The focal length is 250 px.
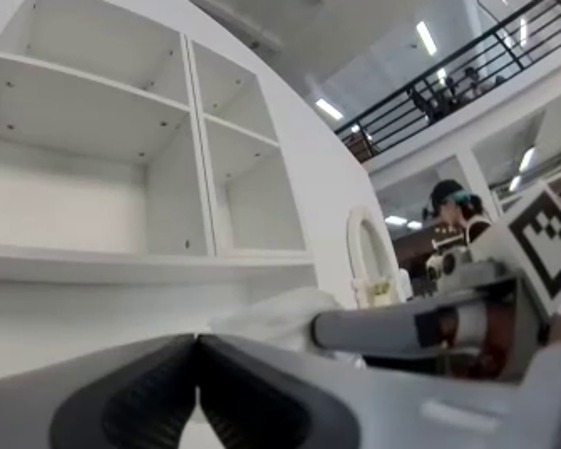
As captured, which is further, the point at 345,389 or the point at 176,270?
the point at 176,270

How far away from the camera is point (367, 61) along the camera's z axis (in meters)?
4.893

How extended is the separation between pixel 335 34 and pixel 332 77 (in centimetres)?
91.3

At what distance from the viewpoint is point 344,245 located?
1.395 meters

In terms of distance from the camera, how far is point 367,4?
3938 millimetres

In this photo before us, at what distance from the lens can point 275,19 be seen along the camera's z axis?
4.163m

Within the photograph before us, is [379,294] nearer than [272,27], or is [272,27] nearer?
[379,294]

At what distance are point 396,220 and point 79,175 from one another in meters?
6.286

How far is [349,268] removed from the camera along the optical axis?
4.462 feet

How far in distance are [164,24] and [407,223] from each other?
6411 millimetres

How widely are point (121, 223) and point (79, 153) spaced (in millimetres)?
208

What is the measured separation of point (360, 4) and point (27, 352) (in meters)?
5.998

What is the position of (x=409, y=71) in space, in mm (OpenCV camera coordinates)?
(3085, -3263, 5239)

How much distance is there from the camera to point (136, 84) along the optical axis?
0.642 meters

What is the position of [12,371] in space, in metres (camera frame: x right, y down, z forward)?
(-0.434, 0.281, 0.244)

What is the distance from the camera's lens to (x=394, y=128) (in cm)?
439.4

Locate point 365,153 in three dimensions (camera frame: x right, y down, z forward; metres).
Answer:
(1.467, -1.159, 4.334)

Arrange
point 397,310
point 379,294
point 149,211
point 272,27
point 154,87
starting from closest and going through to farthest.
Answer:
point 397,310
point 149,211
point 154,87
point 379,294
point 272,27

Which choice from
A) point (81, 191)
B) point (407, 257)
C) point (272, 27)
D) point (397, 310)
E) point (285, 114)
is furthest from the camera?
point (407, 257)

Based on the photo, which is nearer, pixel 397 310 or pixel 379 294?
pixel 397 310

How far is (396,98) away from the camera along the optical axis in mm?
4186

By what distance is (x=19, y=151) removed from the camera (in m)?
0.339

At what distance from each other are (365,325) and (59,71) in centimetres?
51.3
